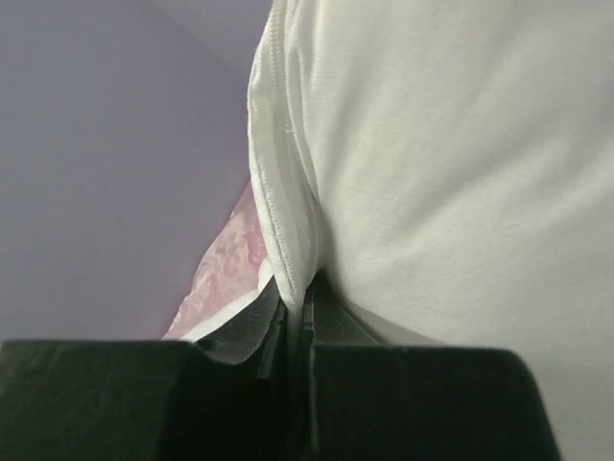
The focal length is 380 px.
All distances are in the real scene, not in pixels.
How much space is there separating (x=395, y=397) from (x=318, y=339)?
4.9cm

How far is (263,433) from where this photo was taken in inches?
2.68

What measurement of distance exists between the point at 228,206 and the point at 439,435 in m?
0.82

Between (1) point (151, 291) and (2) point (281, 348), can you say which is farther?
(1) point (151, 291)

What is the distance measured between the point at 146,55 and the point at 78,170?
24.4 cm

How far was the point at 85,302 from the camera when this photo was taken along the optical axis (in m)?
0.67

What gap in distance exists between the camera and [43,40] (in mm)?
593

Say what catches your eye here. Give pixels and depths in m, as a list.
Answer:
- pink pillow (225, 269): 0.709 m

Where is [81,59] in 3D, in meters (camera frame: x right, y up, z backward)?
(-0.393, 0.284, -0.627)

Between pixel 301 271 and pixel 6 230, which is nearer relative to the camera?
pixel 301 271

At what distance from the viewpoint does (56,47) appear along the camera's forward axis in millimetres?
604

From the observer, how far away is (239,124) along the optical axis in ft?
2.68

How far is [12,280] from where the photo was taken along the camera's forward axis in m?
0.60

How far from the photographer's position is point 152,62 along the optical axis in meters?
0.70

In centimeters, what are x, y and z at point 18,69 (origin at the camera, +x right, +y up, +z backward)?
(-45.8, 24.5, -57.7)

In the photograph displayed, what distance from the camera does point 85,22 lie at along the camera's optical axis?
626 millimetres

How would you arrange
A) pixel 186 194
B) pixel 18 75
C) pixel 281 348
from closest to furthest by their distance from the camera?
1. pixel 281 348
2. pixel 18 75
3. pixel 186 194

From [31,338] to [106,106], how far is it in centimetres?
41.4
